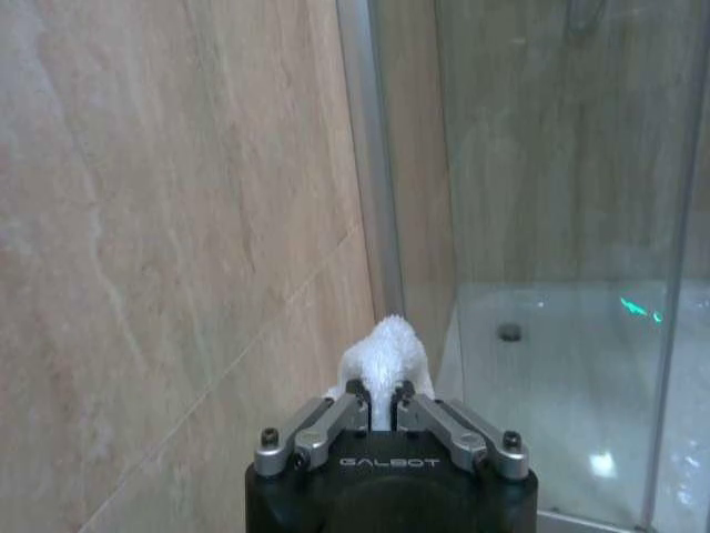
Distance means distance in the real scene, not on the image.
If I drew a straight line from the spot at pixel [212, 249] to the spot at pixel [281, 371], how long would it be? A rough figure will do. Reply in plain English. 4 in
What's the straight distance from the spot at pixel [95, 63] over to the spot at pixel [539, 361]? A rough figure will do. Reply in plain English. Straight line: 20 in.
Estimate, in the real 3D scene, the distance from the spot at pixel [442, 24] to the spot at pixel [46, 498]. A rough figure will do. Reply in plain English. Approximately 18 in.
Tell me the distance from the viewpoint to the spot at pixel [281, 371]. A rough figure will do. Reply in plain English. Depth: 12 in.
What's the distance from my viewpoint to the spot at pixel [539, 361]? A rough figure will do. Reply in plain English. Depth: 19 in.
Between the spot at pixel [95, 63] and the spot at pixel [212, 249], what's closest to the camera? Reply in plain English. I'd say the spot at pixel [95, 63].
Is the spot at pixel [46, 498] farther from the camera than the spot at pixel [442, 24]? nope
Can you tell how far the spot at pixel [308, 360] is from the camera? A rough figure will do. Reply in plain English. Somewhere near 13 in.
